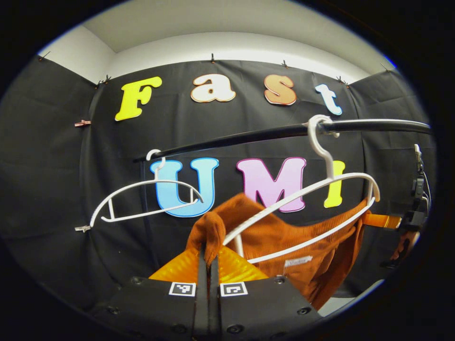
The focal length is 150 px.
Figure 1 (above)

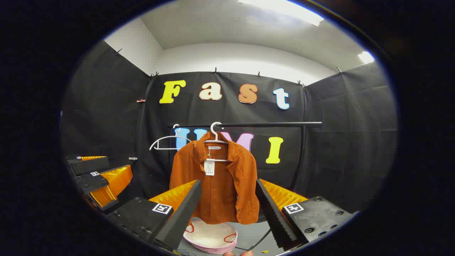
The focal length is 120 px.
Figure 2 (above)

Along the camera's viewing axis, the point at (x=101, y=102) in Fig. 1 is 630 millimeters out.
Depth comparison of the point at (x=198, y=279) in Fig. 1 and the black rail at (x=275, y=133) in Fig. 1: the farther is the black rail at (x=275, y=133) in Fig. 1.
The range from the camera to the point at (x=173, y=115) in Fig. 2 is 1025 millimeters.
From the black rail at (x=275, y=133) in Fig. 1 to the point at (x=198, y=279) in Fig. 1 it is 201 millimeters.
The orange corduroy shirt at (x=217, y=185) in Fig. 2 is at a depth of 510 millimeters.
